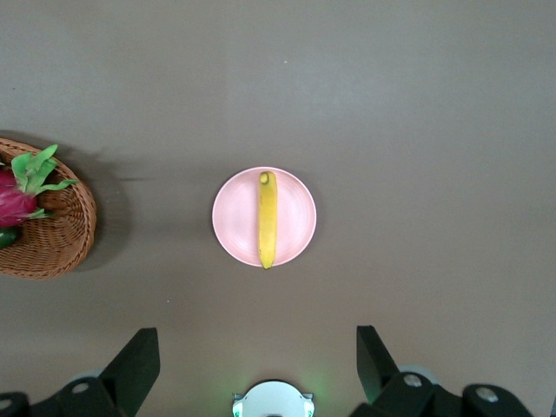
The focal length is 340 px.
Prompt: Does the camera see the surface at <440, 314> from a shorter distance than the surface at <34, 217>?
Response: No

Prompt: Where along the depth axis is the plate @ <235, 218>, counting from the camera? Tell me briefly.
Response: 65.2 cm from the camera.

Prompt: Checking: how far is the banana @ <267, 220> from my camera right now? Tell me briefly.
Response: 63.0 cm or so.

